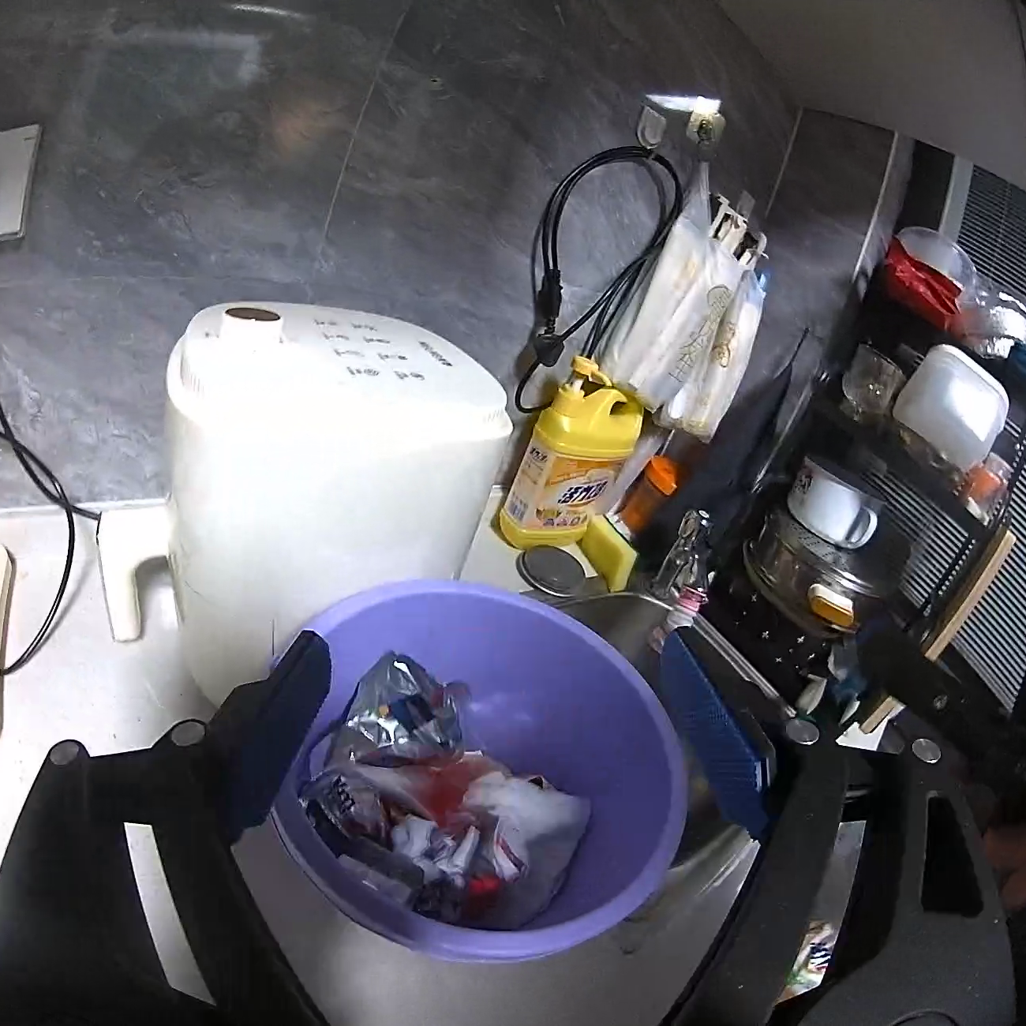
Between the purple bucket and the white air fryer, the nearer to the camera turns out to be the white air fryer.
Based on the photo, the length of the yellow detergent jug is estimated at 22.4 cm.
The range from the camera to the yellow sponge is 59.8 cm.
